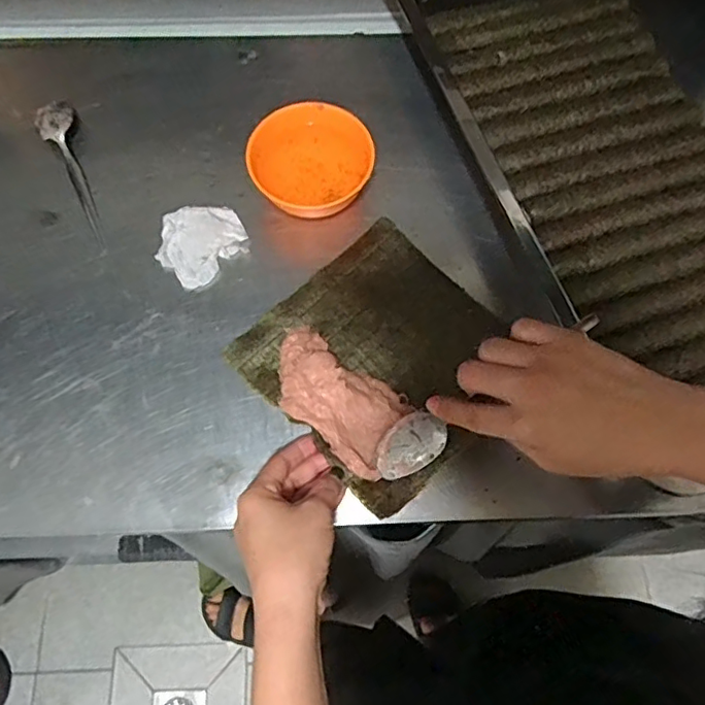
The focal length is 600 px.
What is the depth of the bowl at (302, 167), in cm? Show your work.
Edges: (244, 158), (376, 158)
Physical size across the view: about 11.4 cm
Size in the image = 376 - 244 = 132 px
Distance = focal length * physical size / size in the image = 600 * 11.4 / 132 = 51.8 cm
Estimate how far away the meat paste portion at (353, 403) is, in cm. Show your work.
Edges: (282, 342), (393, 425)
Physical size across the view: about 10.7 cm
Size in the image = sqrt((393 - 282)^2 + (425 - 342)^2) = 139 px
Distance = focal length * physical size / size in the image = 600 * 10.7 / 139 = 46.2 cm
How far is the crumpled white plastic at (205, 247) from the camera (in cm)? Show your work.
Edges: (156, 252), (249, 252)
Physical size across the view: about 8.1 cm
Size in the image = 249 - 156 = 93 px
Distance = focal length * physical size / size in the image = 600 * 8.1 / 93 = 52.3 cm
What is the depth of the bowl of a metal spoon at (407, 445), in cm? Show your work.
Edges: (378, 472), (444, 423)
Physical size across the view: about 5.7 cm
Size in the image = sqrt((444 - 378)^2 + (472 - 423)^2) = 82 px
Distance = focal length * physical size / size in the image = 600 * 5.7 / 82 = 41.7 cm
